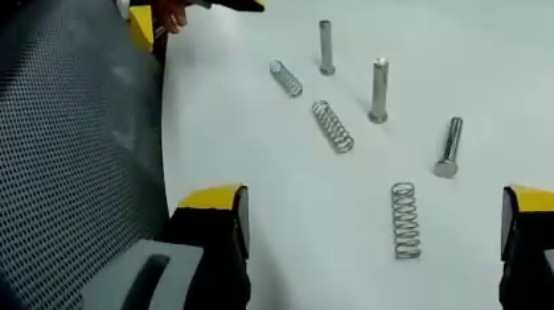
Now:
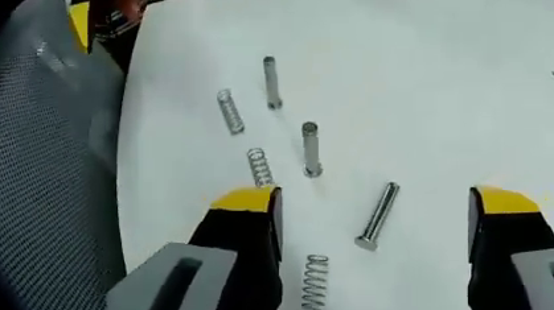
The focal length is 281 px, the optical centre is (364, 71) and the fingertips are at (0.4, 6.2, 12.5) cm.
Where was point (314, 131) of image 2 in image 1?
[385, 68]
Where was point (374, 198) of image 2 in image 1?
[443, 131]
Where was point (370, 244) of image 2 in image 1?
[451, 167]
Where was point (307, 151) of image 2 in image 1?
[376, 93]
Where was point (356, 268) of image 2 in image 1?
[440, 193]
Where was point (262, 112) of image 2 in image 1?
[316, 78]
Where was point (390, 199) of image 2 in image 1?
[457, 130]
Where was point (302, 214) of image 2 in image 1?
[375, 153]
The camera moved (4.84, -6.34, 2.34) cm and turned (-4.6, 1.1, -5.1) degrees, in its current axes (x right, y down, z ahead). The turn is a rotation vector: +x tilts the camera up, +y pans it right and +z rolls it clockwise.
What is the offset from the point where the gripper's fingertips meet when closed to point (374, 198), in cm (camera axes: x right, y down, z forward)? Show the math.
In image 1: (443, 131)
Lens distortion: too large to triangulate
Estimated depth ≈ 21.1 cm
Right of the camera ≈ 0.8 cm
Down from the camera ≈ 10.3 cm
Offset = (right, down, depth) − fingertips = (0.8, 10.3, 21.1) − (0.4, 6.2, 12.5) = (0.4, 4.1, 8.6) cm
Between the fingers? no
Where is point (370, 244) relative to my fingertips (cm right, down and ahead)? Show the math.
In image 1: (451, 167)
Lens distortion: too large to triangulate
Estimated depth ≈ 17.5 cm
Right of the camera ≈ 0.5 cm
Down from the camera ≈ 12.5 cm
Offset = (right, down, depth) − fingertips = (0.5, 12.5, 17.5) − (0.4, 6.2, 12.5) = (0.1, 6.3, 5.0) cm
Between the fingers? no
